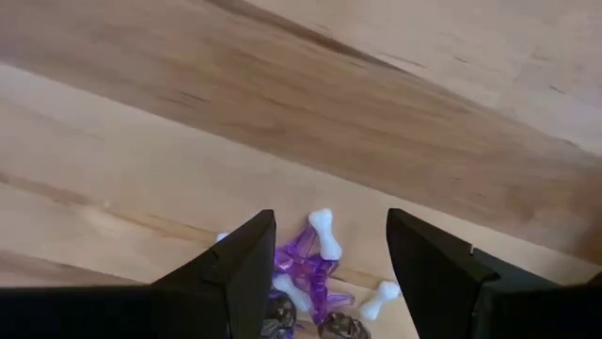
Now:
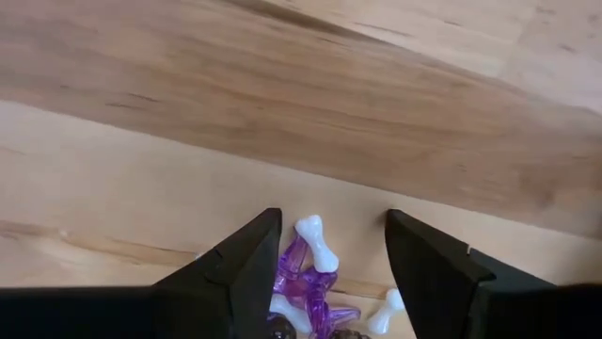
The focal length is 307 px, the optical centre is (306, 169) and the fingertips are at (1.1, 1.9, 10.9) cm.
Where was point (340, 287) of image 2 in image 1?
[339, 275]
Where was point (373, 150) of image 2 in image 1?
[383, 158]
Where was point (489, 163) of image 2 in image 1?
[481, 179]
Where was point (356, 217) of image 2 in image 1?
[362, 213]
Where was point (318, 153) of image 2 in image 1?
[334, 157]
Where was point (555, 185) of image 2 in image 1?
[536, 204]
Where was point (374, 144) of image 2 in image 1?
[384, 153]
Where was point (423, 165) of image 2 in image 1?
[424, 175]
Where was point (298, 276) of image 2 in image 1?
[305, 261]
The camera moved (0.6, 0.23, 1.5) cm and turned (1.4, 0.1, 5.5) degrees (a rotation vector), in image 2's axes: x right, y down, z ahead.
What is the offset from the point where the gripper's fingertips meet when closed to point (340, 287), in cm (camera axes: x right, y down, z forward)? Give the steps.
Match in image 1: (339, 275)
Lens distortion: small
With the camera's turn undone = (339, 275) rotated by (-1.4, -0.1, -5.5) degrees = (349, 280)
Disparity in x = 349 - 340 = 9 px, too small to triangulate
Depth ~ 12.3 cm
Right of the camera = (x - centre x) * depth / focal length = (340 - 306) * 12.3 / 307 = 1.4 cm
Down from the camera = (y - centre y) * depth / focal length = (287 - 169) * 12.3 / 307 = 4.7 cm
From the fingertips = (right, down, depth) - fingertips = (1.4, 4.7, 12.3) - (1.1, 1.9, 10.9) = (0.3, 2.8, 1.4) cm
Would the fingertips close on that exact spot? no
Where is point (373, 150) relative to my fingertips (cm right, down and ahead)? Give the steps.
Match in image 1: (383, 158)
Lens distortion: small
With the camera's turn undone = (383, 158) rotated by (-1.4, -0.1, -5.5) degrees = (381, 158)
Disparity in x = 381 - 373 = 8 px, too small to triangulate
Depth ~ 9.4 cm
Right of the camera = (x - centre x) * depth / focal length = (373 - 306) * 9.4 / 307 = 2.1 cm
Down from the camera = (y - centre y) * depth / focal length = (150 - 169) * 9.4 / 307 = -0.6 cm
From the fingertips = (right, down, depth) - fingertips = (2.1, -0.6, 9.4) - (1.1, 1.9, 10.9) = (1.0, -2.5, -1.5) cm
Would the fingertips close on that exact spot? no
